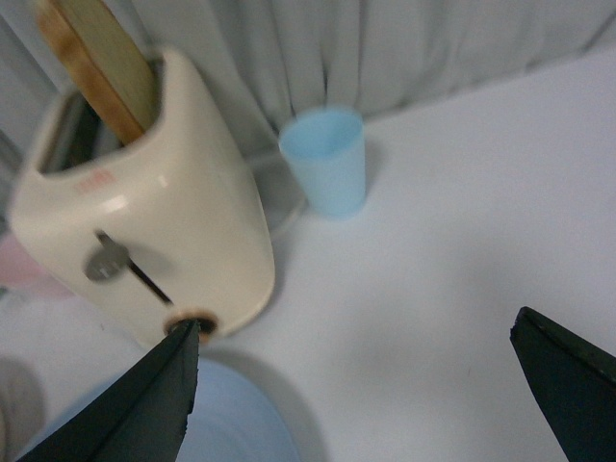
**Question:** What's the camera's distance to the blue cup at x=321, y=143?
a) 17 inches b) 10 inches
**Answer:** a

